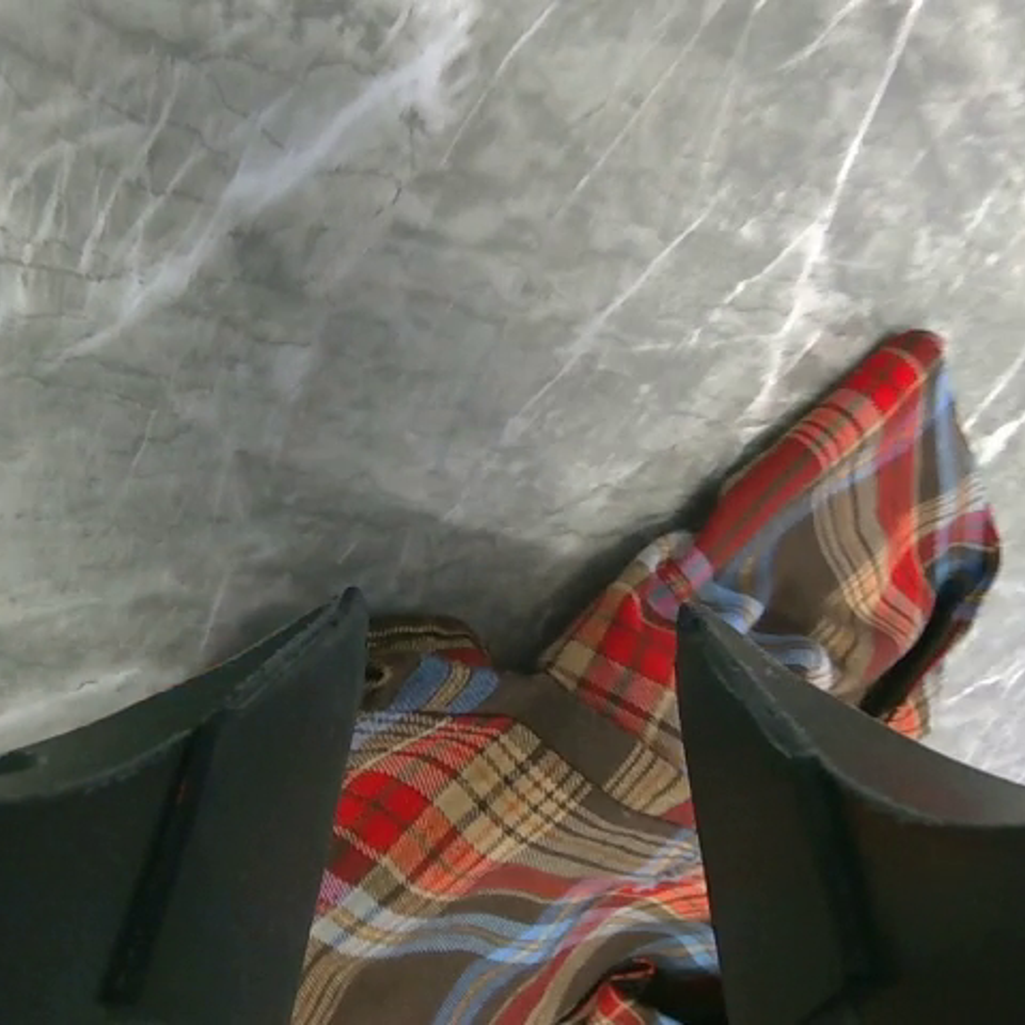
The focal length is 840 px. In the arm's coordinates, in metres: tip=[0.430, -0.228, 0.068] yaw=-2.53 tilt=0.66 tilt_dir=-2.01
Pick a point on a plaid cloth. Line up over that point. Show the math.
Plaid cloth: at (515, 874)
Where the gripper would land: (398, 493)
Offset right in the picture ≈ 0.003 m
Offset up in the picture ≈ -0.089 m
Picture right, in the arm's axes = (cos(yaw), sin(yaw)) = (cos(-2.53), sin(-2.53)) = (-0.819, -0.574)
Picture up, in the arm's axes = (-sin(yaw), cos(yaw)) = (0.574, -0.819)
Move = offset right × picture right + offset up × picture up = 0.003 × (-0.819, -0.574) + (-0.089) × (0.574, -0.819) = (-0.054, 0.071) m
Target = tip + move = (0.430, -0.228) + (-0.054, 0.071) = (0.376, -0.157) m
Length of the move = √((-0.054)² + 0.071²) = 0.089 m
Already lined up (within 0.02 m)? 0.089 ≥ 0.02, so no
